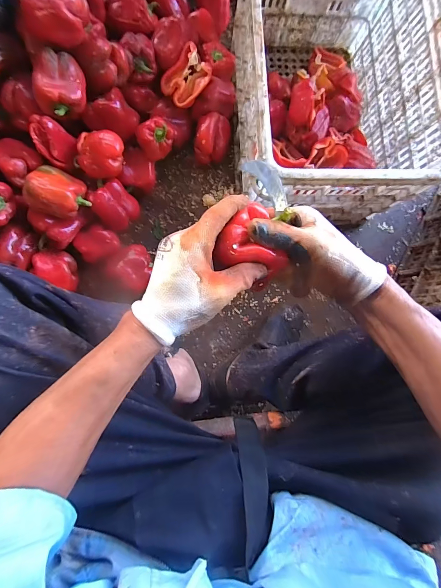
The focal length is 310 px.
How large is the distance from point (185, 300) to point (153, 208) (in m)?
0.48

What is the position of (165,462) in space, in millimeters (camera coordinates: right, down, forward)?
(-67, 199, 386)

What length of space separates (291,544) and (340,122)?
798mm

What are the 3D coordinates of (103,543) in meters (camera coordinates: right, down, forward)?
(-0.128, 0.266, 0.353)

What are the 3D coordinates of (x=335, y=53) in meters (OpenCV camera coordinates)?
(0.291, -0.617, 0.741)

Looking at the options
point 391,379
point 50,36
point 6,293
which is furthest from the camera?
point 50,36

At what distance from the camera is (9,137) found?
0.60m

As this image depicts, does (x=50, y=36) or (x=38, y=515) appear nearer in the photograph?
(x=38, y=515)

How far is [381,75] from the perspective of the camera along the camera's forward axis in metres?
0.65

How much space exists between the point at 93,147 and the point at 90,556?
0.60 metres

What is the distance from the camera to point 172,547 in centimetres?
33.8

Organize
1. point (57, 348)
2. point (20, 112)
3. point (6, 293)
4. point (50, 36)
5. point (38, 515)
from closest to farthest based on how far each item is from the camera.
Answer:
point (38, 515) → point (6, 293) → point (57, 348) → point (50, 36) → point (20, 112)

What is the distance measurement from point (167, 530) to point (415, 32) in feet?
2.88

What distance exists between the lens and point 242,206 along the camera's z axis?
12.54 inches

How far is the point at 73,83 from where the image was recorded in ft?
1.76

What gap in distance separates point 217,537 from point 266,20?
0.97 meters

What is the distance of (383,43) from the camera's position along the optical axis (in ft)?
2.08

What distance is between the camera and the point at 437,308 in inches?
27.83

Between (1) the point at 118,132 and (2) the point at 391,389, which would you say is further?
(1) the point at 118,132

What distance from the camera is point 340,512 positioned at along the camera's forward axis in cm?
38.3

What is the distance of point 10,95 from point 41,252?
30.3 cm

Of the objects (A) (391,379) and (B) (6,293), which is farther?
(A) (391,379)

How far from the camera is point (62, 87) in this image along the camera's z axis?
0.53 metres
